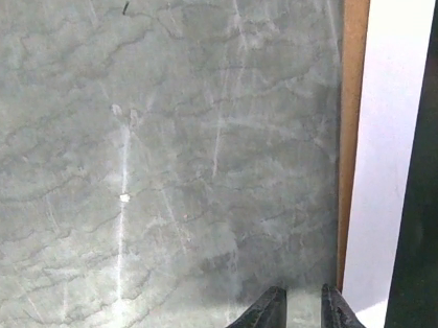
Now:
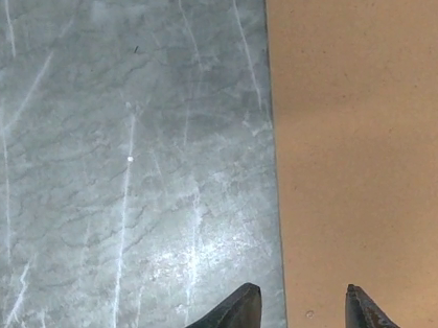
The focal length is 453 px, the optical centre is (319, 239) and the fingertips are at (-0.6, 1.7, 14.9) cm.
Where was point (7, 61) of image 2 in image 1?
out of view
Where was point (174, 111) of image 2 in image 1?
[195, 119]
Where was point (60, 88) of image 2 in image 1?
out of view
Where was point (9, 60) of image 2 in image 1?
out of view
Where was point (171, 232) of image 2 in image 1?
[194, 305]
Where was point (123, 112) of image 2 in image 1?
[109, 121]
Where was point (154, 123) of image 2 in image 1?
[162, 141]
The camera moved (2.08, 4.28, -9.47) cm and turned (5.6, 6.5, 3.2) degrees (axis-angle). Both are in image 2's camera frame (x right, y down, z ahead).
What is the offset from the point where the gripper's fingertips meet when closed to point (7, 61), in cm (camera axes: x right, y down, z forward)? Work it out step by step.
In image 1: out of view, so can't triangulate
Estimated depth ≈ 19.0 cm
Right of the camera ≈ -13.3 cm
Down from the camera ≈ -7.6 cm
Offset = (right, down, depth) - fingertips = (-13.3, -7.6, 19.0) - (-0.6, 1.7, 14.9) = (-12.7, -9.3, 4.1) cm
Between the fingers? no
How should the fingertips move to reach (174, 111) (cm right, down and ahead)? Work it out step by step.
In image 1: (195, 119)
Lens distortion: small
Corrected for the turn = (195, 119) rotated by (-5.6, -6.5, -3.2) degrees = (135, 170)
Parallax in y = 170 - 111 = 59 px
Pixels from centre = 170 - 239 = -69 px
Depth = (focal length × move down - pixels from centre × move ahead) / parallax = (453 × 4.28 - (-69) × (-9.47)) / 59 = (1938.84 - 653.43) / 59 = 1285.41 / 59 = 21.8 cm
Right of the camera = (x - centre x) × depth / focal length = (174 - 319) × 21.8 / 453 = -7.0 cm
Down from the camera = (y - centre y) × depth / focal length = (111 - 239) × 21.8 / 453 = -6.2 cm
Offset = (right, down, depth) - fingertips = (-7.0, -6.2, 21.8) - (-0.6, 1.7, 14.9) = (-6.4, -7.9, 6.9) cm
Between the fingers? no
